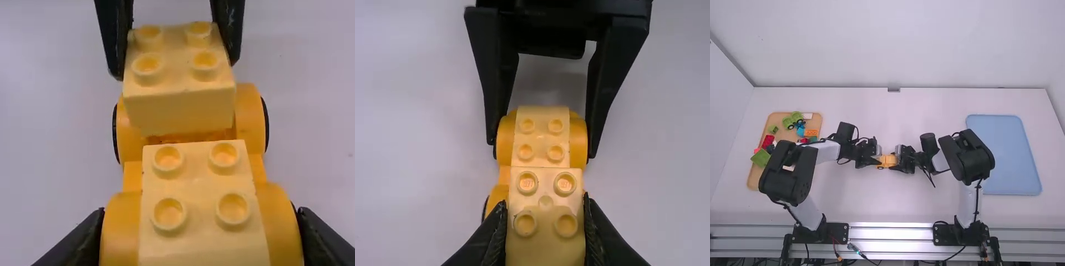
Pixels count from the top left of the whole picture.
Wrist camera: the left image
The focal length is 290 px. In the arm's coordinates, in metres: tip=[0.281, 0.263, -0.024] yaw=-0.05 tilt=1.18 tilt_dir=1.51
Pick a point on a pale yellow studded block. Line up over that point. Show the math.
Pale yellow studded block: at (199, 198)
Spot straight below the gripper: (203, 226)
Error right in the image: about -0.001 m
Error up in the image: about -0.001 m
Image right, in the arm's axes = (cos(yaw), sin(yaw)) = (cos(-0.05), sin(-0.05)) = (0.999, -0.050)
Image up, in the arm's axes = (-sin(yaw), cos(yaw)) = (0.050, 0.999)
Move = error right * image right + error up * image up = -0.001 * (0.999, -0.050) + (-0.001) * (0.050, 0.999) = (-0.001, -0.001) m
Goal = tip + move = (0.281, 0.263) + (-0.001, -0.001) = (0.280, 0.262) m
Length of the move = sqrt((-0.001)^2 + (-0.001)^2) = 0.001 m
Lined up before moving (within 0.02 m)? 0.001 < 0.02, so yes
